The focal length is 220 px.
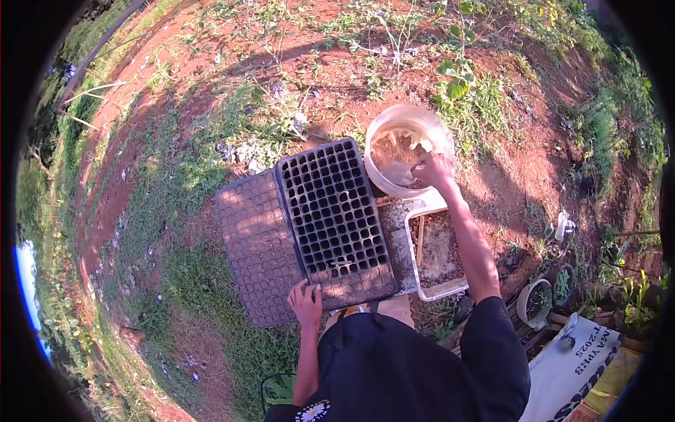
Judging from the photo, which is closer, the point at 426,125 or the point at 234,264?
the point at 426,125

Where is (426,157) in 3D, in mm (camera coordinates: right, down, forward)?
(198, -137, 496)

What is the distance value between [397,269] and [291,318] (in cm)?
40.0

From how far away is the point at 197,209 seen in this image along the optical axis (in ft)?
5.34

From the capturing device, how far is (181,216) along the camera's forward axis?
163.0cm

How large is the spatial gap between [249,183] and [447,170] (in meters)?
0.62

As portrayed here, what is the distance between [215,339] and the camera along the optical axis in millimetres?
1491

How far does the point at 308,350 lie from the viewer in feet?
1.61

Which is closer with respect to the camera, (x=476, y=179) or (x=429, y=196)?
(x=429, y=196)

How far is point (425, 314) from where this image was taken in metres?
1.29

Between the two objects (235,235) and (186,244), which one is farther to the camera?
(186,244)

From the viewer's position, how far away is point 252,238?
689mm

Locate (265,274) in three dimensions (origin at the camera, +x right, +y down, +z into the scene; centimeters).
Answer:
(-27.5, 21.1, 68.0)

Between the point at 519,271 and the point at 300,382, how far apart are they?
1560 millimetres

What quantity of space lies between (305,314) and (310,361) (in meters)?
0.14

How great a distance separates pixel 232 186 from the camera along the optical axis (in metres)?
0.70

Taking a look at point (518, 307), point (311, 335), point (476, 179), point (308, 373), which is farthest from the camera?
point (476, 179)

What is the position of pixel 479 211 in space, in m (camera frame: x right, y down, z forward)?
(0.985, -0.007, 1.370)

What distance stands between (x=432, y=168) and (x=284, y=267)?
0.53m

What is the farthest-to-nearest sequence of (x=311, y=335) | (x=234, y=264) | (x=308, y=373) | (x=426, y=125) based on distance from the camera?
(x=234, y=264)
(x=426, y=125)
(x=311, y=335)
(x=308, y=373)

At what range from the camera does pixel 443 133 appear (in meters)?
0.54

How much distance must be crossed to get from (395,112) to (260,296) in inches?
29.08

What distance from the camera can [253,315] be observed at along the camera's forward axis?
67.4 centimetres
